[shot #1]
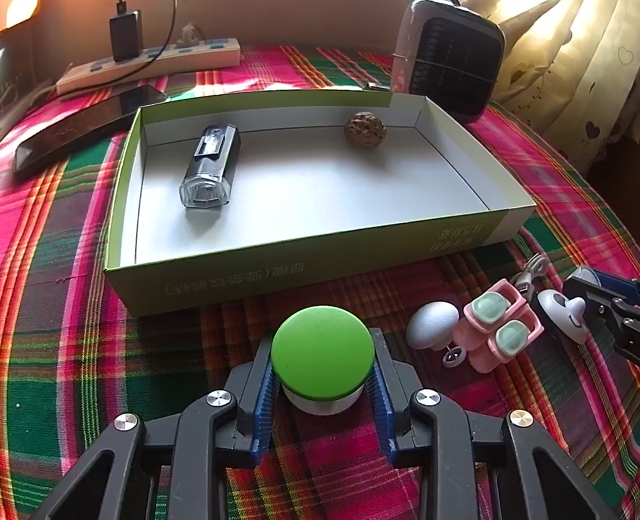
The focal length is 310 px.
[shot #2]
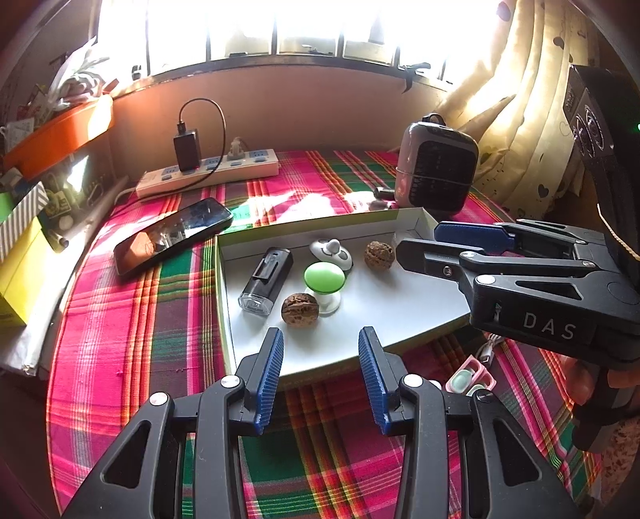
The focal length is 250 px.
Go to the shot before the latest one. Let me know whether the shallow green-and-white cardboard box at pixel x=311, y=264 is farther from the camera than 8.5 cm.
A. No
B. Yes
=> B
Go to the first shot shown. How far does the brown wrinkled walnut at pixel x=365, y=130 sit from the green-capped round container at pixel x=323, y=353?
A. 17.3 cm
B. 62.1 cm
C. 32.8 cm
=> A
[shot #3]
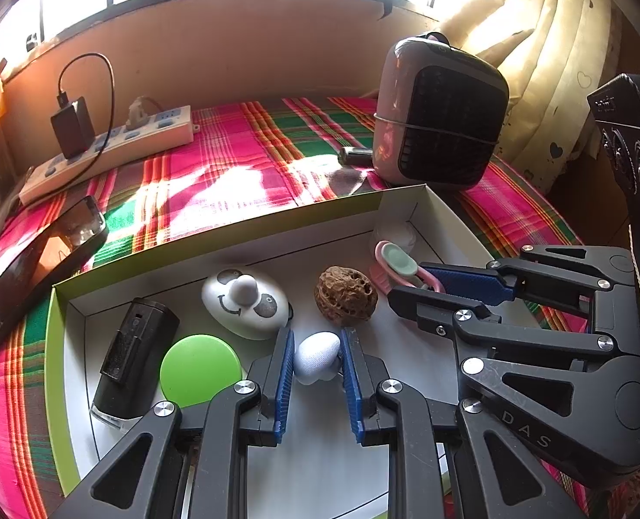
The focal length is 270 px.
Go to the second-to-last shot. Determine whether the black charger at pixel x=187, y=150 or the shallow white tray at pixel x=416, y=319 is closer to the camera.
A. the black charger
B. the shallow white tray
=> B
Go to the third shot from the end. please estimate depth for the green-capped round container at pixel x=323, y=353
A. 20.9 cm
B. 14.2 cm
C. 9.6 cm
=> C
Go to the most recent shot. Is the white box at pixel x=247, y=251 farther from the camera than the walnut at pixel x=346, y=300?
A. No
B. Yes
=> B
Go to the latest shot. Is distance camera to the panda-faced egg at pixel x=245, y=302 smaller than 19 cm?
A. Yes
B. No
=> A
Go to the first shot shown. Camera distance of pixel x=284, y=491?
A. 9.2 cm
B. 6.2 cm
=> A
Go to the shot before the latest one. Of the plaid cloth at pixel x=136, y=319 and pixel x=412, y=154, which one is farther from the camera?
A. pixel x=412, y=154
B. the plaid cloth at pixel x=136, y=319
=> A
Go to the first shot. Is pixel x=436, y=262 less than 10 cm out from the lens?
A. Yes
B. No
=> B
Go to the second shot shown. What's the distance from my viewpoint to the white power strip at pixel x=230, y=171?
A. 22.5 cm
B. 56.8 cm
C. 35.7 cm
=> C
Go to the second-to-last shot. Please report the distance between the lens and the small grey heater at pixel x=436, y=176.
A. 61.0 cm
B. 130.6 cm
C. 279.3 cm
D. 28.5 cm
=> D
